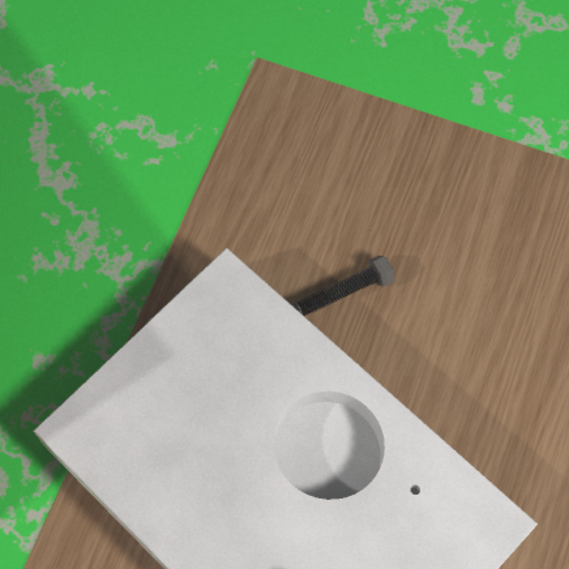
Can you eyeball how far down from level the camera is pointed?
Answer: about 68 deg
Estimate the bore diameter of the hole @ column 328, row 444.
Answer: about 46mm
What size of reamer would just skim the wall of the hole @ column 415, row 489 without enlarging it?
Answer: about 4mm
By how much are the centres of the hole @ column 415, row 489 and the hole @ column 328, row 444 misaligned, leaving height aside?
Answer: about 39mm
